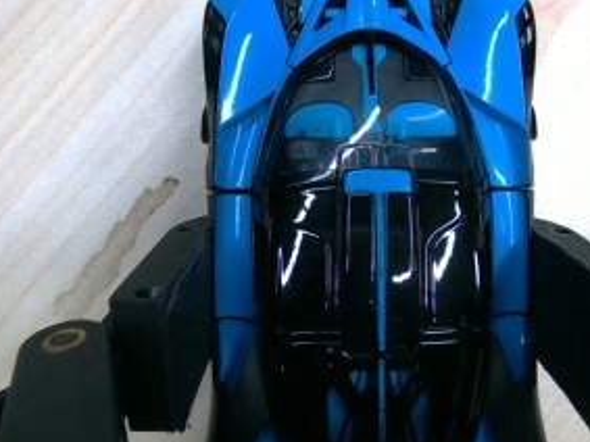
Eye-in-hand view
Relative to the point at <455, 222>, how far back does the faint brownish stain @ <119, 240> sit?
about 4.3 cm
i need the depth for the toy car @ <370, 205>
about 7.4 cm
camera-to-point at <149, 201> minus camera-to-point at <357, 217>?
about 4.3 cm
